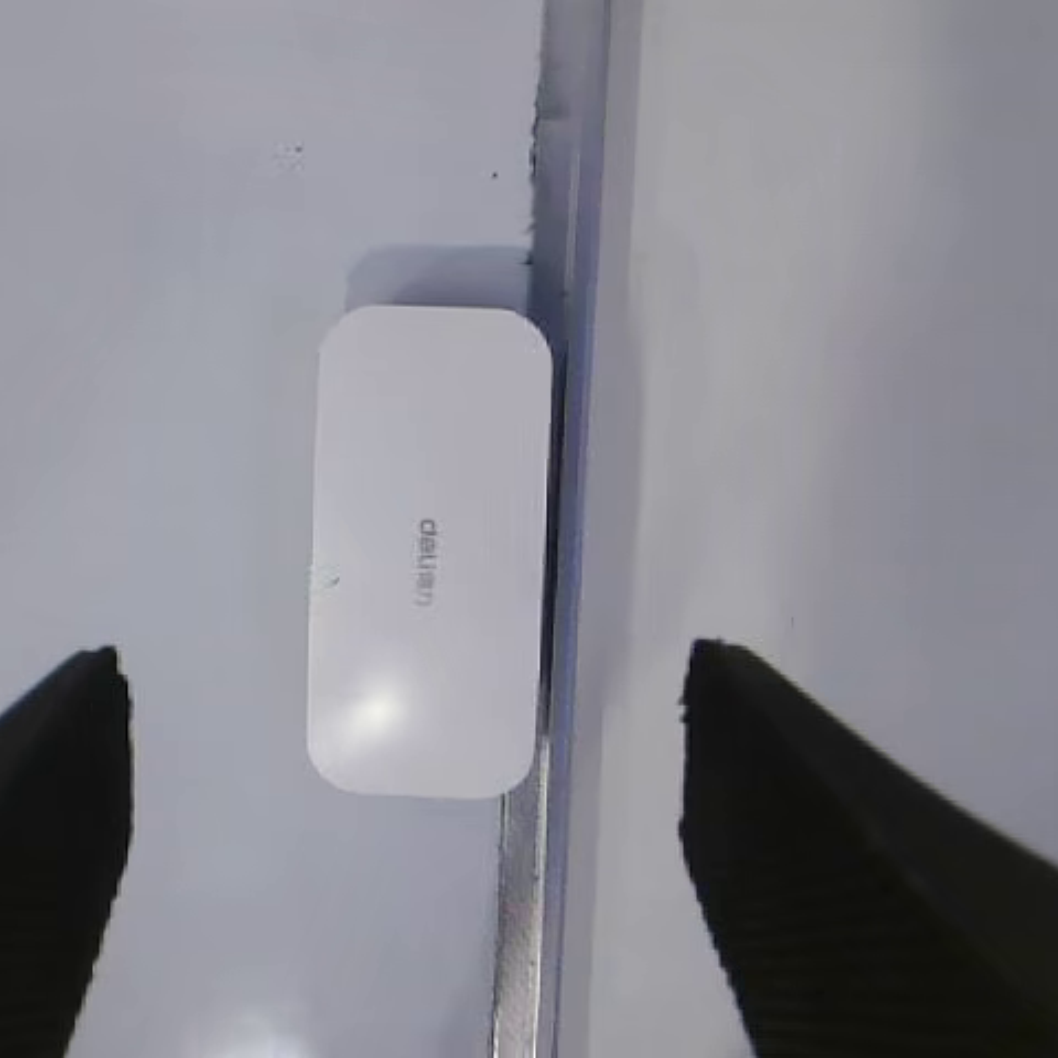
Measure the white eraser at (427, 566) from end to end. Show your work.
Real size: about 13.1 cm
Opposite edges: (419, 794), (438, 309)
Size in pixels = sqrt((438 - 419)^2 + (794 - 309)^2) = 485 px
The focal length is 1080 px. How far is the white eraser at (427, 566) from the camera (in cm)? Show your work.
Distance = focal length * real size / size in pixels = 1080 * 13.1 / 485 = 29.2 cm
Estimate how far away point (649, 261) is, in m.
0.313
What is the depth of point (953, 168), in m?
0.308
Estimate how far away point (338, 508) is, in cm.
28.5
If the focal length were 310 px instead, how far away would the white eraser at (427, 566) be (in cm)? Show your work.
Distance = focal length * real size / size in pixels = 310 * 13.1 / 485 = 8.4 cm
